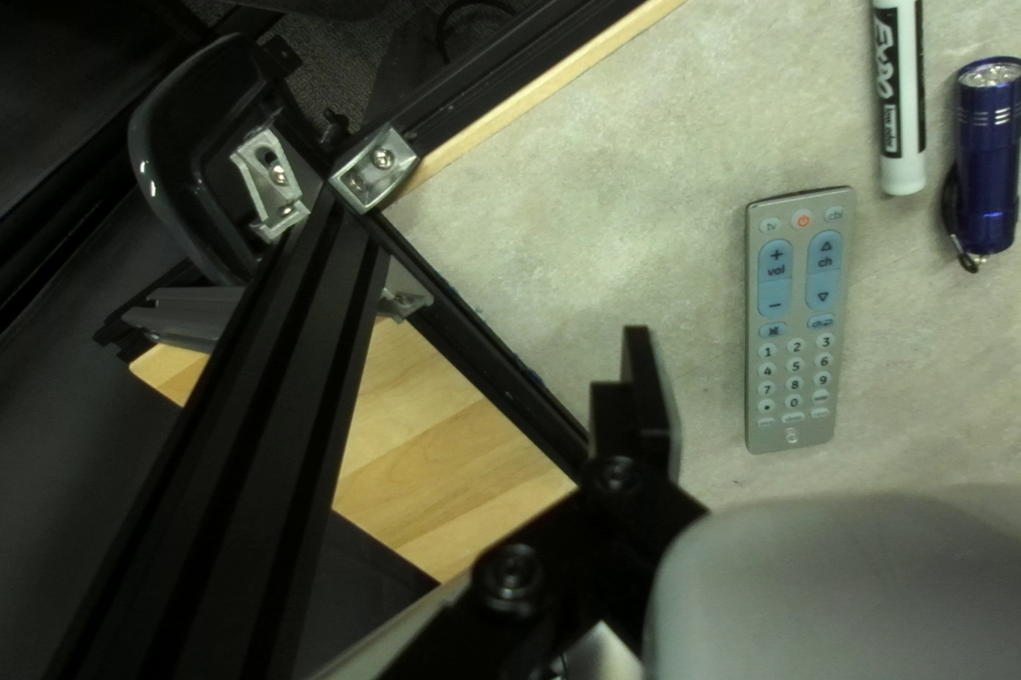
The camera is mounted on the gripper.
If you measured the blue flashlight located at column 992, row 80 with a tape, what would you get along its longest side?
At full length, the blue flashlight located at column 992, row 80 measures close to 0.098 meters.
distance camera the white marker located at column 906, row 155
The distance from the camera to the white marker located at column 906, row 155 is 0.295 meters.
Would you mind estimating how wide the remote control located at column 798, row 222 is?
Measured across, the remote control located at column 798, row 222 comes to 0.048 meters.
